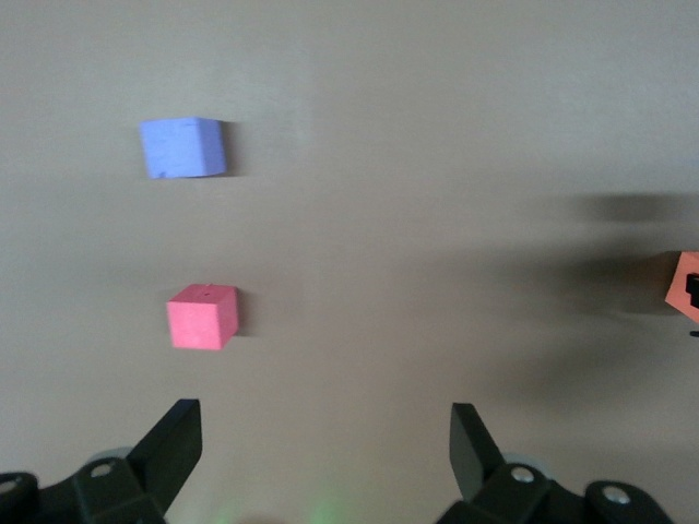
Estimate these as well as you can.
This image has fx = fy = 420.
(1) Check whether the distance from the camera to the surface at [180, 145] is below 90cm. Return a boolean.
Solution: True
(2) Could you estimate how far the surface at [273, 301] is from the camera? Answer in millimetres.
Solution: Maybe 539mm.
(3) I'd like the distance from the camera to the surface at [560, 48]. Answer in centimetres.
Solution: Estimated at 42.7cm.
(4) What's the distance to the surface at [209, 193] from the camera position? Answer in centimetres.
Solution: I'd say 50.6cm.
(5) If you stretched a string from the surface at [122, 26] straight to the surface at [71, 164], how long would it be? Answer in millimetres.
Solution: Roughly 173mm in a straight line.
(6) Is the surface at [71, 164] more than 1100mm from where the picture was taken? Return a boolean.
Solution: False
